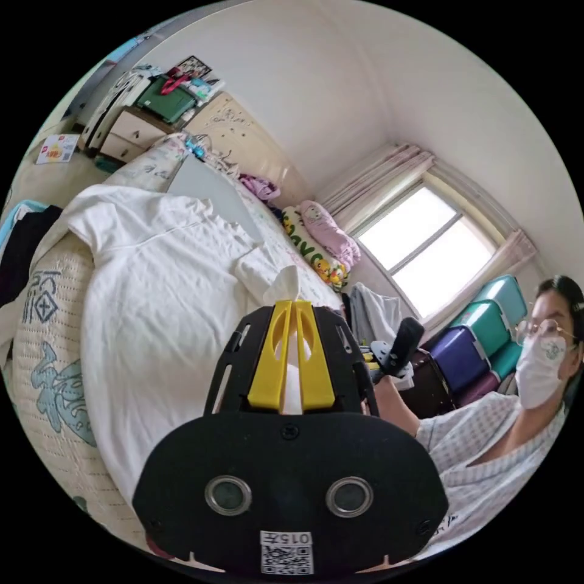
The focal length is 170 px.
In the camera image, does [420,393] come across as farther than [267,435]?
Yes

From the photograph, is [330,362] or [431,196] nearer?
[330,362]

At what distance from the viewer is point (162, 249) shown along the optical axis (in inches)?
9.06

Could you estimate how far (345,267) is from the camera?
5.201 feet

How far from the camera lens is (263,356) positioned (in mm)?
80

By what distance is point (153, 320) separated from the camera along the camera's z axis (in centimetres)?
15.5

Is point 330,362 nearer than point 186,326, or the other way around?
point 330,362

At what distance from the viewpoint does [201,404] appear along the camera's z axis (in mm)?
142

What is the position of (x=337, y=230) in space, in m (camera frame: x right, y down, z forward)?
(0.403, -0.606, 1.477)

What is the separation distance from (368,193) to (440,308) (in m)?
1.642

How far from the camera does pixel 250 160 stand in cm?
152.6

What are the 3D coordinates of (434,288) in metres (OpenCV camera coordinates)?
(1.623, -0.100, 1.588)

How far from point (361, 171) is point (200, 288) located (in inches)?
106.31

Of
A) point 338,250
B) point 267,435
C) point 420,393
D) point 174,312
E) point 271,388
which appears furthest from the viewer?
point 338,250

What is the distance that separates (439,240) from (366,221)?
101.8 cm

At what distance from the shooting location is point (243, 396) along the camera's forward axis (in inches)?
2.45

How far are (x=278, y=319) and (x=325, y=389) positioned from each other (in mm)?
53

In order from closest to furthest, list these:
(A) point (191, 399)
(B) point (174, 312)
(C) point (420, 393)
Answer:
(A) point (191, 399) < (B) point (174, 312) < (C) point (420, 393)

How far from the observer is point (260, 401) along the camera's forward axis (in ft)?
0.197

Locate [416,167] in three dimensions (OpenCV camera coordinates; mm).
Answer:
(1689, -1783, 1572)

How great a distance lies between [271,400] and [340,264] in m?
1.529

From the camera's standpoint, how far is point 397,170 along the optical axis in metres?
1.707

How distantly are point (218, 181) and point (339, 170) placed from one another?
6.966 feet
